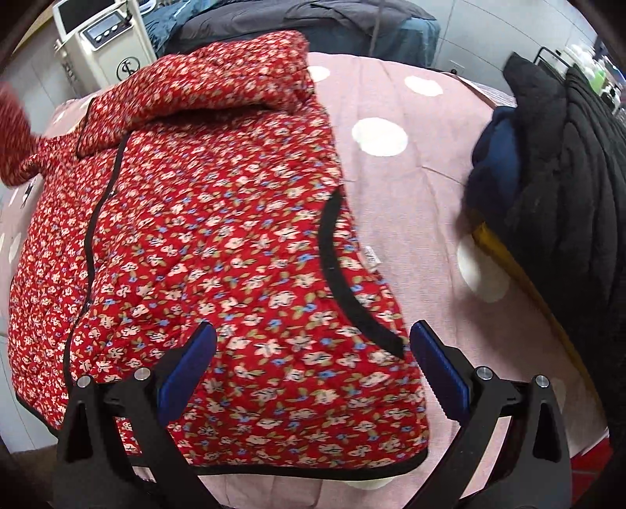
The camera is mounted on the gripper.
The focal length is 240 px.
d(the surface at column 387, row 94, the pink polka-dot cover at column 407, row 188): 18.7 centimetres
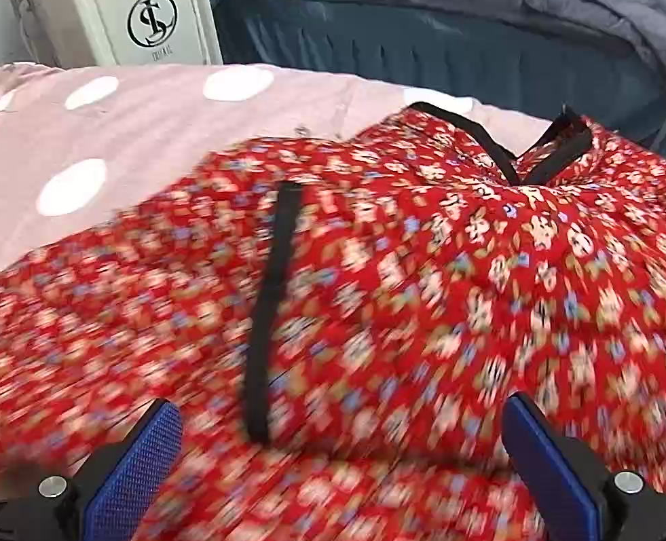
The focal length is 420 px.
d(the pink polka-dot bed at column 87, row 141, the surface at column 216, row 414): 34.9 centimetres
